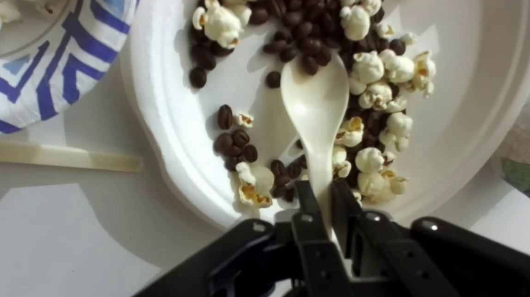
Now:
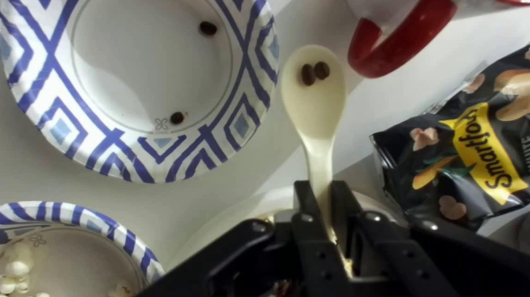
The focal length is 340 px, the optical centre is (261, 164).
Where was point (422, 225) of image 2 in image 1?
on the gripper
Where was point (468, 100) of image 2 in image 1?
out of view
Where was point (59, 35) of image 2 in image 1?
out of view
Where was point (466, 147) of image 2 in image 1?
out of view
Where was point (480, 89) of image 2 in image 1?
out of view
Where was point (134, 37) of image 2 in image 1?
out of view
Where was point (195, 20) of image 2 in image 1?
out of view
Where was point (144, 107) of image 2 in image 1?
out of view
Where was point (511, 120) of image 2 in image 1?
out of view
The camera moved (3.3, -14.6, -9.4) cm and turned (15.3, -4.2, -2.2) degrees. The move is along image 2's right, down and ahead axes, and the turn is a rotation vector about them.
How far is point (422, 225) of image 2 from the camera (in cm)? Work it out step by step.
Same point in image 1: it moves with the camera, so can't triangulate
Estimated depth ≈ 12.0 cm
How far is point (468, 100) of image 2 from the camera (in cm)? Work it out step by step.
Same point in image 1: out of view, so can't triangulate
Estimated depth ≈ 23.5 cm
